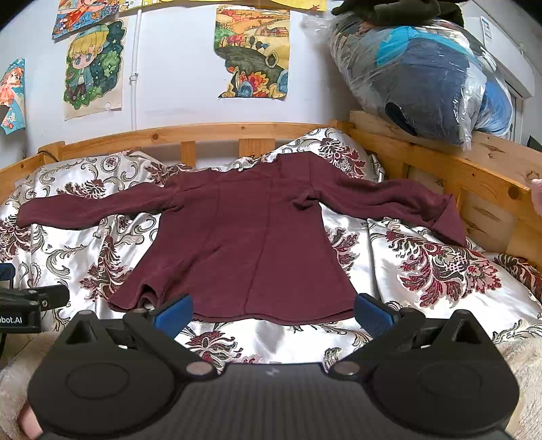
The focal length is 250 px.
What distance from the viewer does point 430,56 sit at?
1.114 ft

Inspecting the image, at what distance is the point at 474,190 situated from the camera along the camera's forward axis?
1.185 feet

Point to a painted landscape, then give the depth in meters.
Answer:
(252, 51), 0.687 meters

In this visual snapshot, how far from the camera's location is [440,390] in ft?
0.129

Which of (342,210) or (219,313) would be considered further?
(342,210)

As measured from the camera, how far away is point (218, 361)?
0.233 meters

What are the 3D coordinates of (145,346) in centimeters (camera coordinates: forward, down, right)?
(6.6, 3.5, -4.0)

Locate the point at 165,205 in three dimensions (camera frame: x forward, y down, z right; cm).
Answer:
(55.5, -6.8, -25.6)

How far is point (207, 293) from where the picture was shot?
0.349m

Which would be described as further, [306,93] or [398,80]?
[306,93]

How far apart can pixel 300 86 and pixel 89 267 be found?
32.93 inches

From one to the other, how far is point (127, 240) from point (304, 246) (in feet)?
1.166

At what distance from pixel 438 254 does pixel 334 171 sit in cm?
36.1

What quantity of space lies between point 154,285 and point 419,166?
1.919ft

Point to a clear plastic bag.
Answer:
(423, 78)

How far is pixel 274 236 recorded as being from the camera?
1.545 feet

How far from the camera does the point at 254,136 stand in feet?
2.521

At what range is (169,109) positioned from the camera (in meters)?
0.722

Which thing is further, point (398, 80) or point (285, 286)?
point (398, 80)
